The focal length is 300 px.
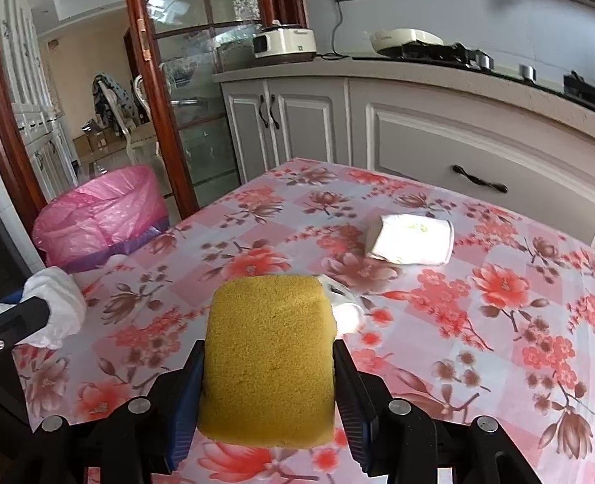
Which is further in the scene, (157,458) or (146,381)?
(146,381)

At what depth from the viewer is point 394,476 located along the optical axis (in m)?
0.050

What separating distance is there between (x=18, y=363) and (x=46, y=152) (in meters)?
2.124

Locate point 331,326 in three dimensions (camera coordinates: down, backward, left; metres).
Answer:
(0.030, -0.107, -0.013)

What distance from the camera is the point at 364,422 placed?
0.068 meters

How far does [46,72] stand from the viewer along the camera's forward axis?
2808mm

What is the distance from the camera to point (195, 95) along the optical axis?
1.330 meters

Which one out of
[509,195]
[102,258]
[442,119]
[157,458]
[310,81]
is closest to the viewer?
[157,458]

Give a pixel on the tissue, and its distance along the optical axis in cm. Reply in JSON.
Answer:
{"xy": [56, 306], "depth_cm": 14.2}

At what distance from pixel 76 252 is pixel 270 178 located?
1.158ft

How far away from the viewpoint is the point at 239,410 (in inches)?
3.46

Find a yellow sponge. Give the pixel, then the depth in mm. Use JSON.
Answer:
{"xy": [270, 358], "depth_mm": 97}

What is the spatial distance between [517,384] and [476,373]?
4.3 centimetres

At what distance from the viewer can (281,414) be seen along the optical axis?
0.087 metres

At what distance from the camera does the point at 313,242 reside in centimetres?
36.7

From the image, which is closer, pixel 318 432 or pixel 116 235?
pixel 318 432

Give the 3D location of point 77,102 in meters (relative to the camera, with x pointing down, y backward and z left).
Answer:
(-2.590, -3.853, 3.720)

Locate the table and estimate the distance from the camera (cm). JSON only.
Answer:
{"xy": [514, 343], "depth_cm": 21.3}

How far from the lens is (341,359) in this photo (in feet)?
0.319

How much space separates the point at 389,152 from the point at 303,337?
0.682 metres
